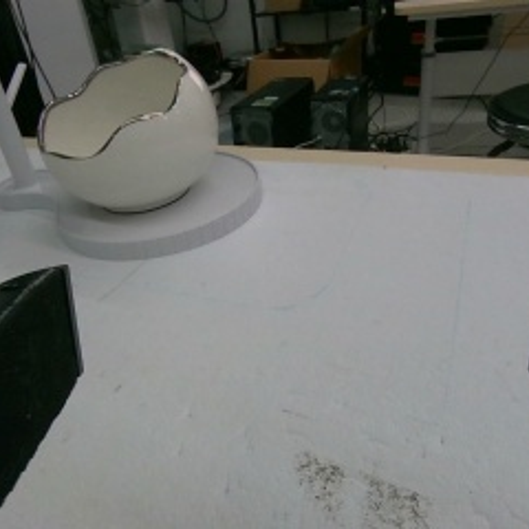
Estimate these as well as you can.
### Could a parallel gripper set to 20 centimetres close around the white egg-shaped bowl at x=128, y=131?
yes

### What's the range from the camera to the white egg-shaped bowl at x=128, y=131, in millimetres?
304

